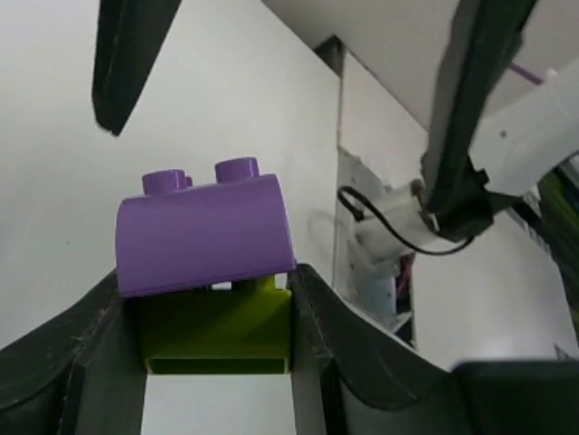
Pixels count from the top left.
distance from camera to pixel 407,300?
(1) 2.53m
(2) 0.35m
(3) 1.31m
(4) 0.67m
(4)
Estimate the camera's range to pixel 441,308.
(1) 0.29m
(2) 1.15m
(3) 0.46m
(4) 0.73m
(4)
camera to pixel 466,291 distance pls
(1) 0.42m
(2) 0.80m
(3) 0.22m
(2)
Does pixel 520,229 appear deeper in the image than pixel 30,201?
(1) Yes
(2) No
(1)
